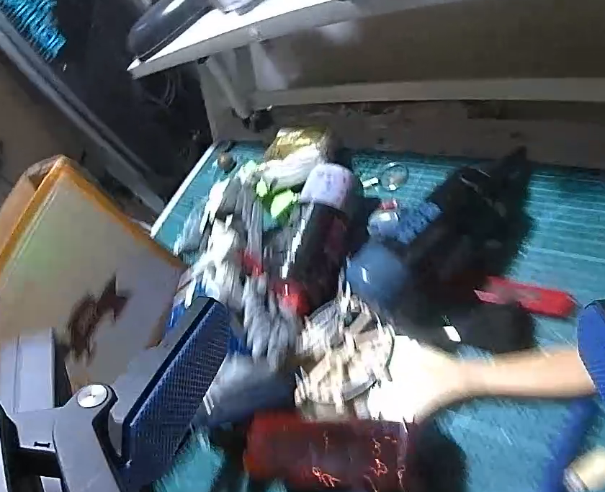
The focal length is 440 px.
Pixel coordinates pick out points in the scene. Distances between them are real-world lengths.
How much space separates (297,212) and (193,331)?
18.8 centimetres

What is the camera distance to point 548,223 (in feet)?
0.699

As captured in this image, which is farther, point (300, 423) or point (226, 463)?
point (226, 463)

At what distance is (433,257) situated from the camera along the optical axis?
20.5cm

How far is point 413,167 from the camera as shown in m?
0.299

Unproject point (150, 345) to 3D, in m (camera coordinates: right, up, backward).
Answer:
(-0.131, -0.086, -0.359)

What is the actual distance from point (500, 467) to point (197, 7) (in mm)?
406

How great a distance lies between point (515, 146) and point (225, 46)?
0.687 feet

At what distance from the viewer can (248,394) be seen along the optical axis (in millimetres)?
232

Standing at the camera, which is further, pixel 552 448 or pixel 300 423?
pixel 300 423

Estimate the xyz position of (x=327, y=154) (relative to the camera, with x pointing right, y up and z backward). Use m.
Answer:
(0.017, 0.066, -0.319)

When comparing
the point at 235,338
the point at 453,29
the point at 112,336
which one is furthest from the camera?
the point at 112,336

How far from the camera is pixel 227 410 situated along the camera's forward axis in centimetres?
23.0

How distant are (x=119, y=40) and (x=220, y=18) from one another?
29.5 cm

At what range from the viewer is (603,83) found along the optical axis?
0.690ft

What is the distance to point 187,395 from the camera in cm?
9.8

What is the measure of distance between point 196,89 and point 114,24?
0.153 meters

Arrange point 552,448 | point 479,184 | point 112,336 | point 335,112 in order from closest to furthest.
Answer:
point 552,448, point 479,184, point 112,336, point 335,112

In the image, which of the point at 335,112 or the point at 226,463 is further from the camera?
the point at 335,112

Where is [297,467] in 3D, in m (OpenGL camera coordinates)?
(-0.007, -0.103, -0.191)

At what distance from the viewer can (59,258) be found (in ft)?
0.992

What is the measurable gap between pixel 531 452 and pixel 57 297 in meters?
0.319

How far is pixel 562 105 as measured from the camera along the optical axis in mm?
237
